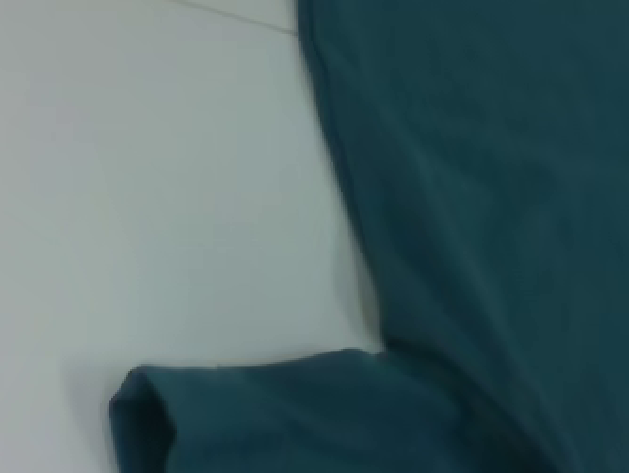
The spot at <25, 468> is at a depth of 0.21 m.
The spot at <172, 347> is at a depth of 0.25 m.
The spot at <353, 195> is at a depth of 0.31 m.
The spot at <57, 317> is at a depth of 0.24 m.
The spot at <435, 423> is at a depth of 0.27 m.
